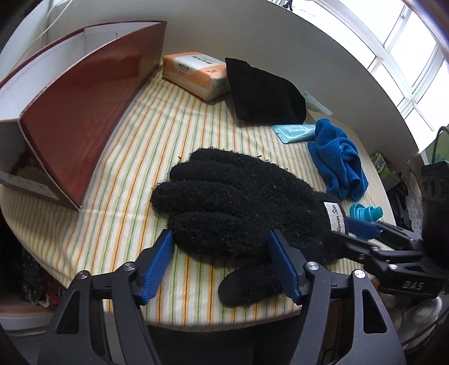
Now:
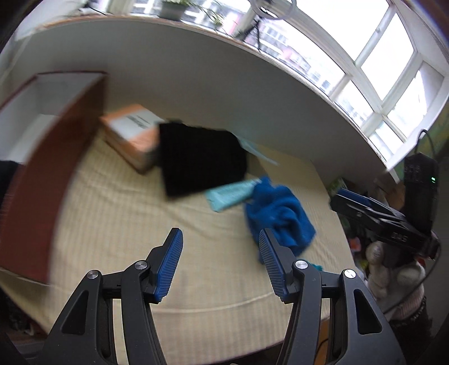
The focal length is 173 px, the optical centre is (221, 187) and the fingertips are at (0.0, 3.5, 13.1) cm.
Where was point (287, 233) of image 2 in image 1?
[351, 168]
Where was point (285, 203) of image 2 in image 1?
[347, 141]
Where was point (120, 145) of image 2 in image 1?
[186, 77]
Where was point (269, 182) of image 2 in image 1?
[330, 122]
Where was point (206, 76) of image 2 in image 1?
[264, 33]
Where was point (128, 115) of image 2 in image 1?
[192, 56]
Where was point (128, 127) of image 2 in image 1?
[194, 61]
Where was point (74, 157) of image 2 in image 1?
[130, 89]
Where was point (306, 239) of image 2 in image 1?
[364, 182]
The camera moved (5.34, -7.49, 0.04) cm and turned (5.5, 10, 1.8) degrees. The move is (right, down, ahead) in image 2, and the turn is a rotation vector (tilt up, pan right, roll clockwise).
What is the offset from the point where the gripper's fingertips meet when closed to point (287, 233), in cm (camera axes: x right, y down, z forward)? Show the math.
In image 1: (351, 168)
Lens distortion: too large to triangulate
Estimated depth ≈ 22.1 cm
Right of the camera ≈ 9.1 cm
Down from the camera ≈ 6.5 cm
Offset = (right, down, depth) - fingertips = (9.1, 6.5, 22.1) - (0.0, 3.5, 13.1) = (9.1, 3.0, 9.0) cm
Would closing now pinch that exact spot? no
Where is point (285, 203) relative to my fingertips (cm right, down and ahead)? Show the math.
In image 1: (347, 141)
Lens distortion: too large to triangulate
Estimated depth ≈ 23.4 cm
Right of the camera ≈ 9.1 cm
Down from the camera ≈ 2.4 cm
Offset = (right, down, depth) - fingertips = (9.1, 2.4, 23.4) - (0.0, 3.5, 13.1) = (9.1, -1.1, 10.3) cm
Would closing now pinch that exact spot? no
